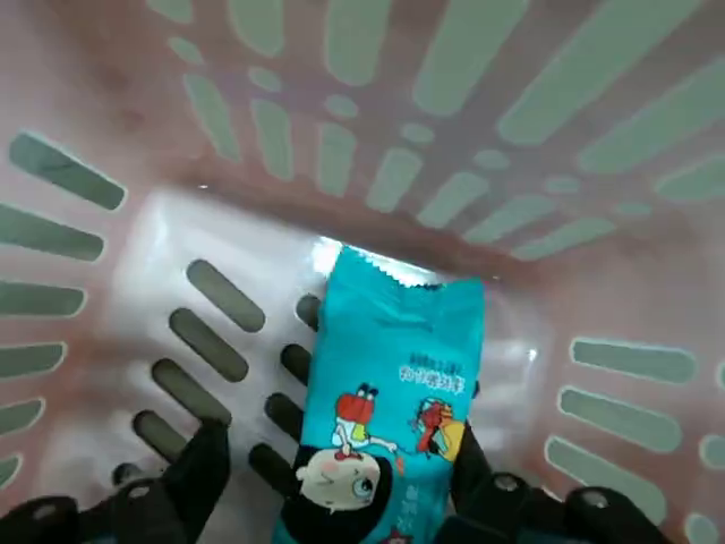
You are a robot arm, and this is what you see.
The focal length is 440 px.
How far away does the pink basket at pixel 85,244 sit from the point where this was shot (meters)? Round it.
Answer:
That's 0.13 meters.
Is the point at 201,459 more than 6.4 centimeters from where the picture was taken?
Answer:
Yes.
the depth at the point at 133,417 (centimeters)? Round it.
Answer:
Somewhere near 15 centimeters.
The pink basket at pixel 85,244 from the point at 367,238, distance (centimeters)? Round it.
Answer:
I'd say 9 centimeters.
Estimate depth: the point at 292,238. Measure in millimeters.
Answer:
Depth: 159 millimeters.
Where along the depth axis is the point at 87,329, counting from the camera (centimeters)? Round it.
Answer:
Approximately 14 centimeters.
